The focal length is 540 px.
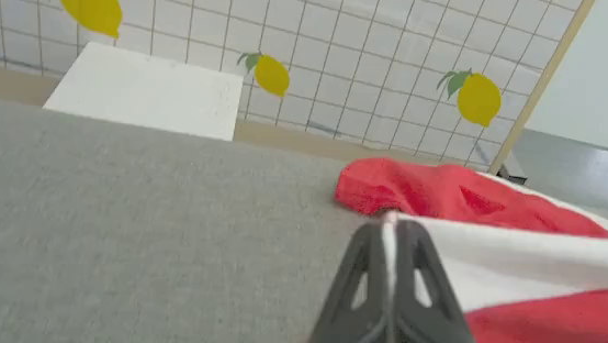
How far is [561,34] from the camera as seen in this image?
2.551 ft

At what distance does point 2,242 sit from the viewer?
23.7cm

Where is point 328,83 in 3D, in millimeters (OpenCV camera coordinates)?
(39, -136, 831)

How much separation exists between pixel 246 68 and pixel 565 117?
26.94 inches

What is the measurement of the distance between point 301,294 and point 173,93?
557 millimetres

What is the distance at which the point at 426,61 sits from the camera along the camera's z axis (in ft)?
2.650

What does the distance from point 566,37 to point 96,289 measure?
2.541 ft

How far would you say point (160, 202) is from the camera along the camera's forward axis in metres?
0.279

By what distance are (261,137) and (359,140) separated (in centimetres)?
15.9

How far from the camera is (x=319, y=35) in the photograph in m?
0.787

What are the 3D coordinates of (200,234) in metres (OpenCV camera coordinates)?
(-0.049, 0.030, 0.265)

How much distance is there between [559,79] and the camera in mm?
1024

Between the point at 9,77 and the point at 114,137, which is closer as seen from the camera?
the point at 114,137

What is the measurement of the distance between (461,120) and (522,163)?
1.033 feet

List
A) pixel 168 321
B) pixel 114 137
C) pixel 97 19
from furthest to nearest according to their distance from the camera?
pixel 97 19
pixel 114 137
pixel 168 321

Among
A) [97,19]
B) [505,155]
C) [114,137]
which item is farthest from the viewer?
[505,155]

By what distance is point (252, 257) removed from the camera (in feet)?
0.852

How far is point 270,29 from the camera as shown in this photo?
2.566 feet

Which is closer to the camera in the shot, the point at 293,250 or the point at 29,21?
the point at 293,250

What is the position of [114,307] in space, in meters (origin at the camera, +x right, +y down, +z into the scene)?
(-0.075, 0.054, 0.221)

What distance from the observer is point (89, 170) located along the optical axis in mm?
289

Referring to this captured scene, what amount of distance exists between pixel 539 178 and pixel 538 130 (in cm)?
11.5
